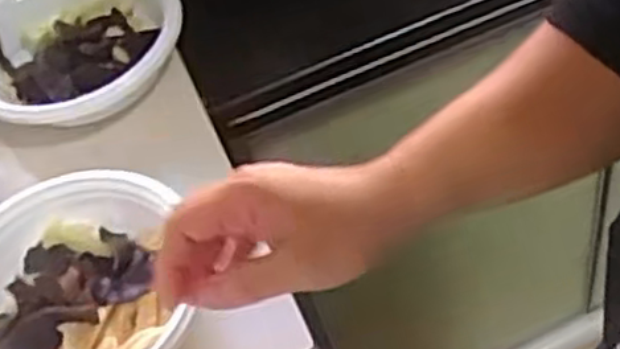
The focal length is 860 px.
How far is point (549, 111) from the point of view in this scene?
0.372 meters

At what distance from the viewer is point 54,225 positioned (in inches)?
22.25

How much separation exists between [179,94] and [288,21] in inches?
4.08

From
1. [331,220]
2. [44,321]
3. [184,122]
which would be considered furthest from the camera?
[184,122]

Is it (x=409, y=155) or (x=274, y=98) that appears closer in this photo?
(x=409, y=155)

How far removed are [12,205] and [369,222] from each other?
0.268 metres

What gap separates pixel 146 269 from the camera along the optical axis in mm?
533

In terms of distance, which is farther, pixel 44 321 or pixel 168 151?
pixel 168 151

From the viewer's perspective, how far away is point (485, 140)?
1.241ft

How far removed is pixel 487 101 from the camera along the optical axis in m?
0.385

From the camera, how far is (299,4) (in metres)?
0.675

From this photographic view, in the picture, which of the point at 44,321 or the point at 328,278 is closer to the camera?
the point at 328,278

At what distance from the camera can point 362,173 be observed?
394 mm

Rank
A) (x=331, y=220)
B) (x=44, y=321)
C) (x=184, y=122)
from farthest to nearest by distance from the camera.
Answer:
1. (x=184, y=122)
2. (x=44, y=321)
3. (x=331, y=220)

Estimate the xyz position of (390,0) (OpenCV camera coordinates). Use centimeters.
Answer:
(6.5, -13.9, 69.5)

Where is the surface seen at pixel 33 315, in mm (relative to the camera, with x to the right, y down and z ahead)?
(-152, 79, 507)

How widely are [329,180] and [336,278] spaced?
0.045 metres

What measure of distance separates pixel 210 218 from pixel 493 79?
5.64 inches

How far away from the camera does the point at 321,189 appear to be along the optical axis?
0.385 m

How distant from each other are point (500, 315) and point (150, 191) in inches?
30.84

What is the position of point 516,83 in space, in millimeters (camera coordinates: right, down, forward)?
(93, -41, 383)

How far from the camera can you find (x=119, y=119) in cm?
64.5

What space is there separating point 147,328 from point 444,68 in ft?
1.217
